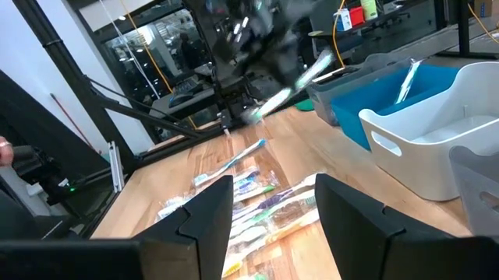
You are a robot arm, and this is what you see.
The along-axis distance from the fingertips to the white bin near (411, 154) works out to 14.6 centimetres.
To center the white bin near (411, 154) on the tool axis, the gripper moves 15.4 centimetres to the right and 5.0 centimetres down.
